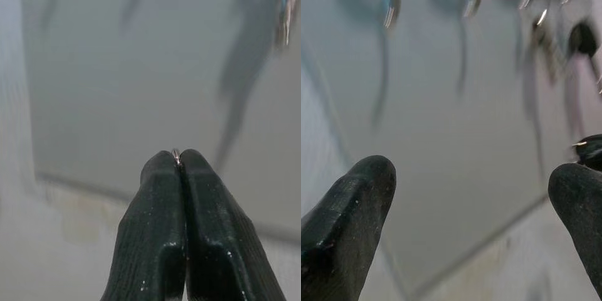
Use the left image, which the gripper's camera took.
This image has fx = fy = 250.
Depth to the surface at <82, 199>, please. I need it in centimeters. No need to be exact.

That's 18 cm.

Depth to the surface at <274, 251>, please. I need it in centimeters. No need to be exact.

That's 13 cm.

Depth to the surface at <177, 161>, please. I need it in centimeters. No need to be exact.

That's 9 cm.

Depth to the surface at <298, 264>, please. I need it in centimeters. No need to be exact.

That's 13 cm.

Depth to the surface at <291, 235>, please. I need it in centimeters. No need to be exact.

That's 12 cm.

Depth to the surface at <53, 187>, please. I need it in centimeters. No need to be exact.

That's 19 cm.

